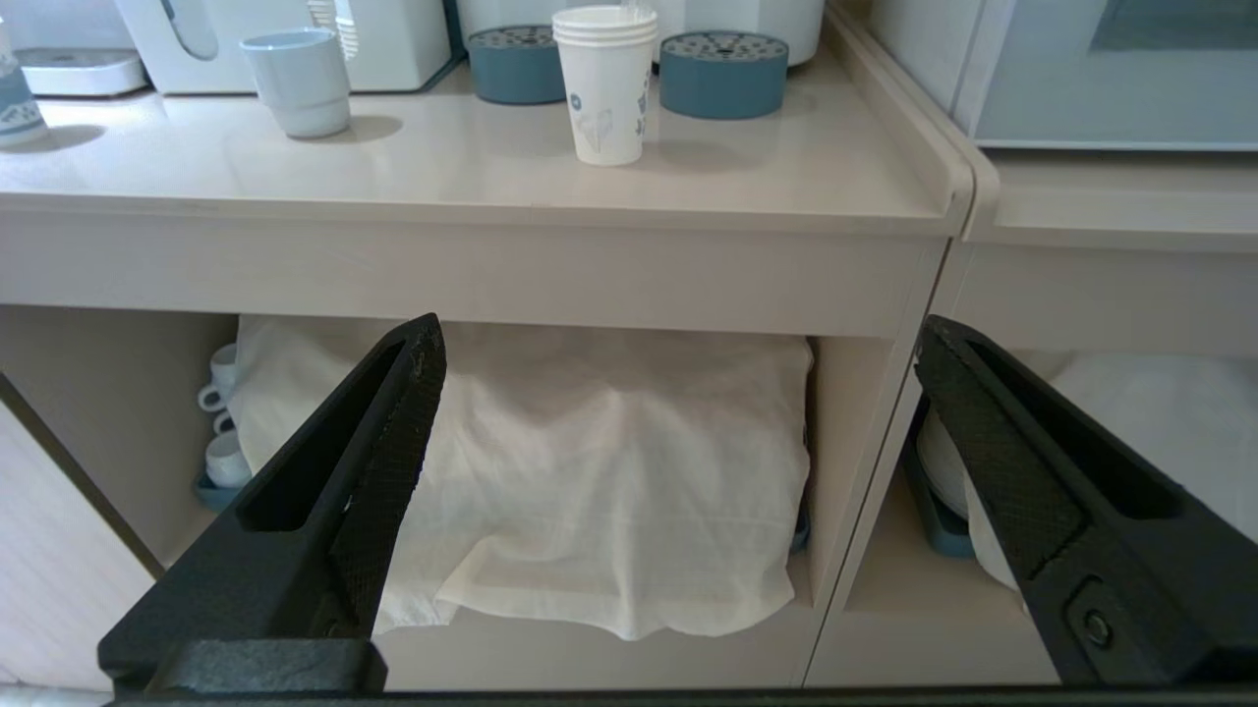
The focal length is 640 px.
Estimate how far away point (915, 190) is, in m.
0.45
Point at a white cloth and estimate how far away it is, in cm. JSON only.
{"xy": [600, 514], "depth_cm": 72.7}
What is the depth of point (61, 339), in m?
0.66
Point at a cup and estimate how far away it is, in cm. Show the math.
Position in the image: (295, 57)
Edges: (258, 94), (346, 72)
Size in pixels = sqrt((346 - 258)**2 + (94 - 72)**2) = 91 px
Physical size ~ 7.2 cm
Distance from the camera = focal length * physical size / size in pixels = 640 * 7.2 / 91 = 50.6 cm
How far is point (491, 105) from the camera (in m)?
0.61
